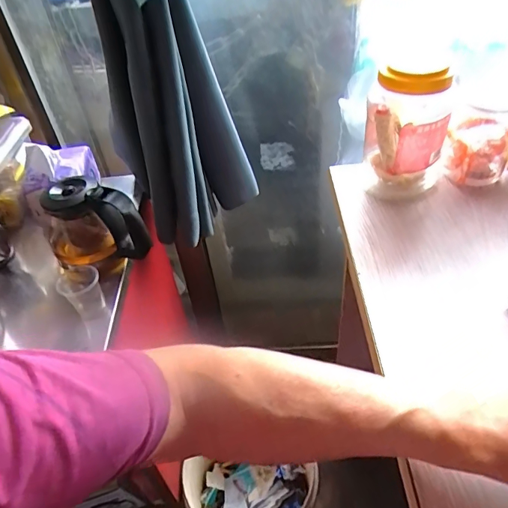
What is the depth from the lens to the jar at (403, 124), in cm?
54.2
